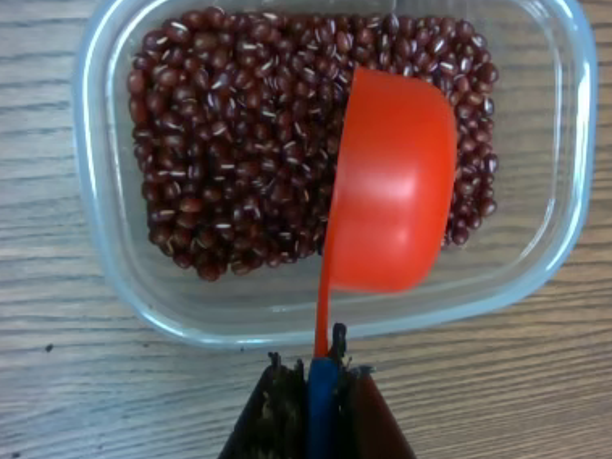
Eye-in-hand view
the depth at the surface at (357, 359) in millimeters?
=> 256
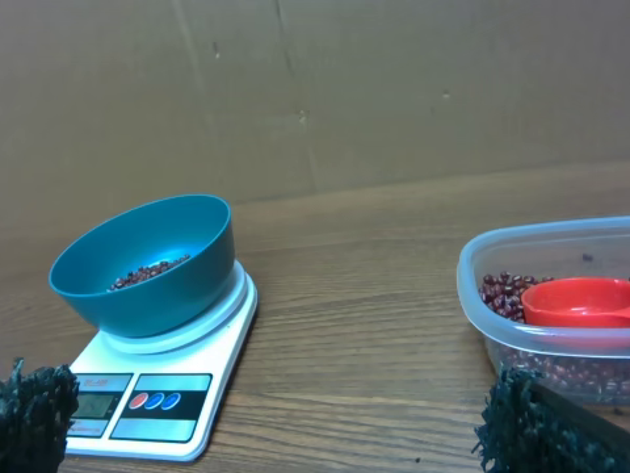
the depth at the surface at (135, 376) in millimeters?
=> 339
